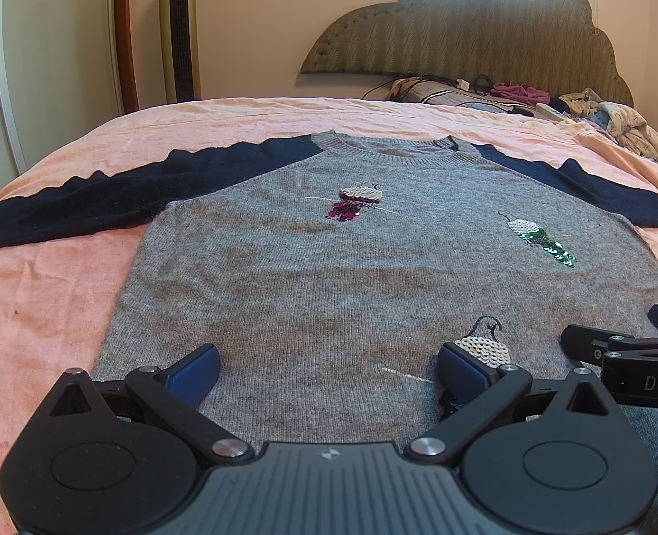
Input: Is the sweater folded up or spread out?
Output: The sweater is spread out flat with its sleeves extended to the sides.
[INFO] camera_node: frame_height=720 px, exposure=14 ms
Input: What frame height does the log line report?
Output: 720 px
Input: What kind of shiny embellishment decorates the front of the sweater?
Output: Sequined motifs
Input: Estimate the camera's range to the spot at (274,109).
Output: Roughly 513 millimeters
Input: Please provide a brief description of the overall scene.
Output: A grey sweater with dark navy sleeves lies on a bed covered with a pink sheet. A black gripper is visible in the foreground. Behind the sweater are a padded headboard and a pile of assorted fabric items.
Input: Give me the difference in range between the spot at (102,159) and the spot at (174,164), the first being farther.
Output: Roughly 51 millimeters
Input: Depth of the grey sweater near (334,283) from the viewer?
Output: Roughly 181 millimeters
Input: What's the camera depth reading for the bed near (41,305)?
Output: Roughly 155 millimeters
